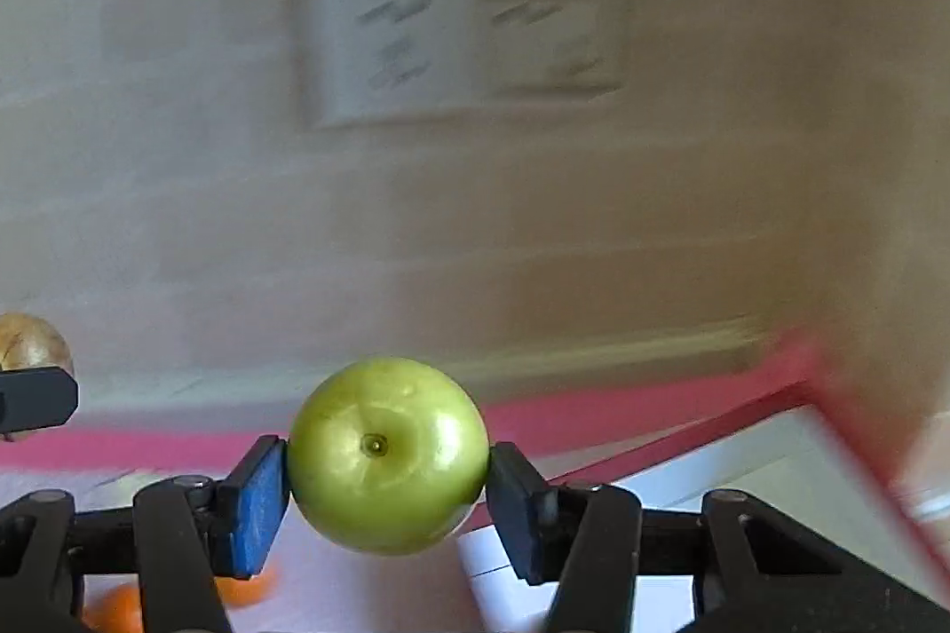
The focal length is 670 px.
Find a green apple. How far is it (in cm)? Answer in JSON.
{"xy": [389, 448], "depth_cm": 12.6}
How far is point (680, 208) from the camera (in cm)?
40.9
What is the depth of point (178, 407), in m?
0.471
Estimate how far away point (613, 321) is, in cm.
46.0
